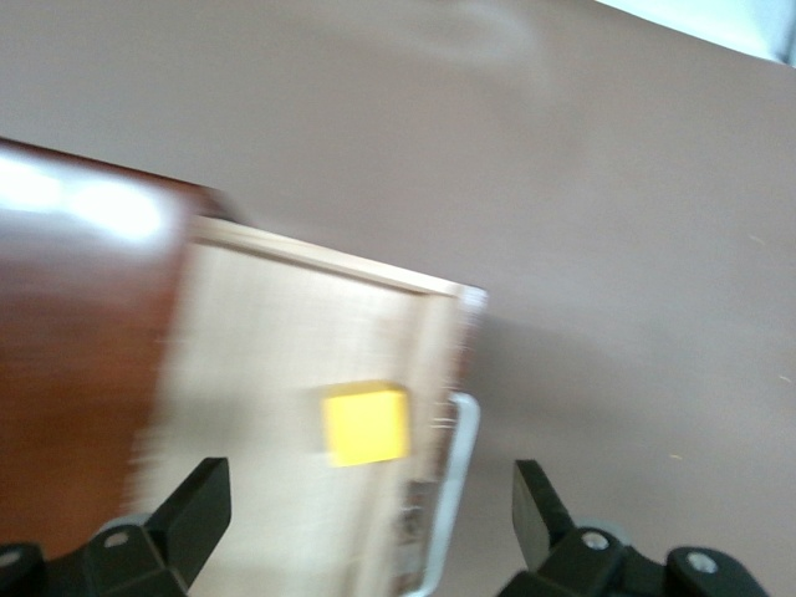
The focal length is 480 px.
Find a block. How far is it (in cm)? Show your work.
Position in the image: (366, 422)
Opposite edges: (361, 382), (371, 463)
Size in the image = √((371 - 361)² + (463 - 382)²) = 82 px
Actual size ≈ 6.0 cm
Depth = focal length · actual size / size in the image = 480 · 6.0 / 82 = 35.1 cm
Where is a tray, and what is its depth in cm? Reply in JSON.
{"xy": [261, 361], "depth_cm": 36.5}
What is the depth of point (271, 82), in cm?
48.0
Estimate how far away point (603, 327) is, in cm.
53.4
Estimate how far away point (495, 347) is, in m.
0.516
